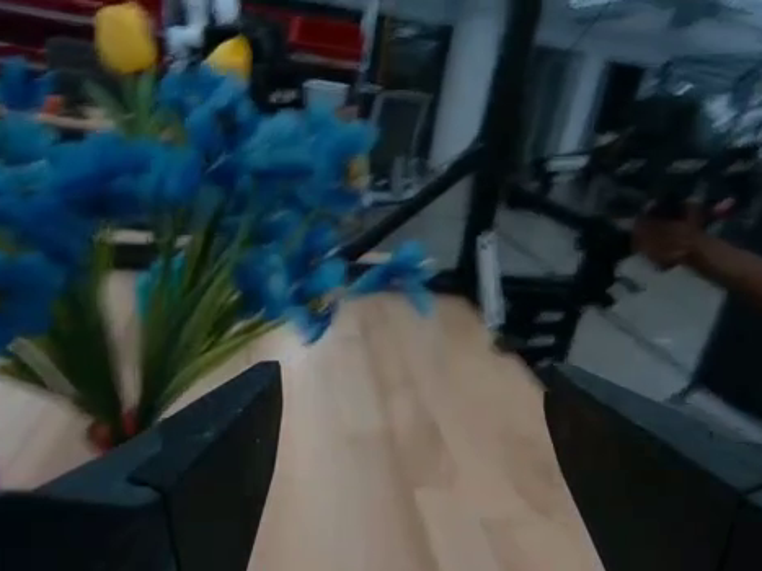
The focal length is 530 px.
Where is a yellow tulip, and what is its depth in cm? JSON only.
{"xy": [126, 43], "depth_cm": 39.1}
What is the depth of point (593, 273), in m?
0.894
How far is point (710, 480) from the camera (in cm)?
6.2
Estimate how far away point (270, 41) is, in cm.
62.2
